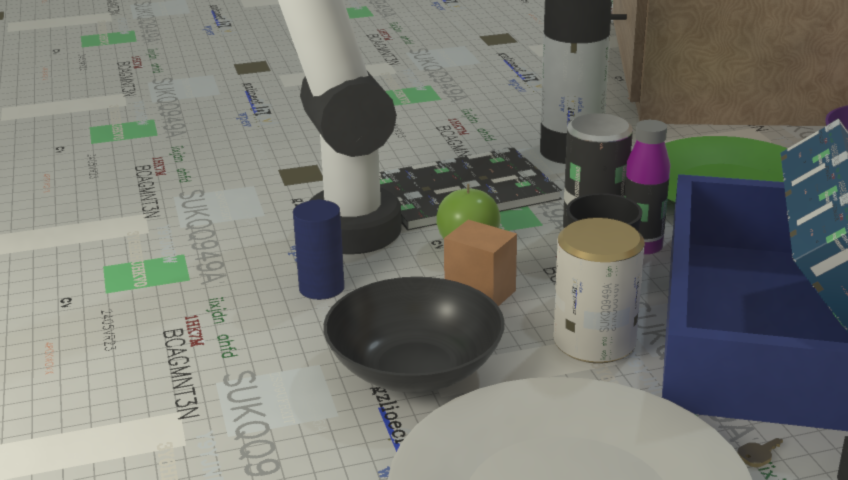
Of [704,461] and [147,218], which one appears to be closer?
[704,461]

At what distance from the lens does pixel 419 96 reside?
5.224 ft

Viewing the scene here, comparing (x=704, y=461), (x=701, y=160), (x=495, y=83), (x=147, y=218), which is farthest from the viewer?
(x=495, y=83)

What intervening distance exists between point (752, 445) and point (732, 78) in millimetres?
655

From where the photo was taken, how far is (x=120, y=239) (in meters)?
1.253

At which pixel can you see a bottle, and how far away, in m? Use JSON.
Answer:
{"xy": [649, 181], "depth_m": 1.164}

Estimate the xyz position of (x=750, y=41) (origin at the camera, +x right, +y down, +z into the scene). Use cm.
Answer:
(39.8, -24.2, 143.5)

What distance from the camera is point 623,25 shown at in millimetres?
1625

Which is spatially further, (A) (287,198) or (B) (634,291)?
(A) (287,198)

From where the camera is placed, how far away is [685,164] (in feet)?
4.508

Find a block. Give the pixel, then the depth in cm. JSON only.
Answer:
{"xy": [482, 259], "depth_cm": 109.5}

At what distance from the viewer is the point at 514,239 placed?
111.4 cm

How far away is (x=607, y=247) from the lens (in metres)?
0.994

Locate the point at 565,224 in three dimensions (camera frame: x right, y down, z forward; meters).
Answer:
(0.149, -0.016, 1.237)

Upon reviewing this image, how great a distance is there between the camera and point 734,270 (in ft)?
3.828

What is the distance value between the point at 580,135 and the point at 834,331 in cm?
30.5

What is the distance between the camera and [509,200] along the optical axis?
129.0 centimetres

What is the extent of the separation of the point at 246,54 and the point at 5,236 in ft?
1.930

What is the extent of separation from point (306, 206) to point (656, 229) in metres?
0.355
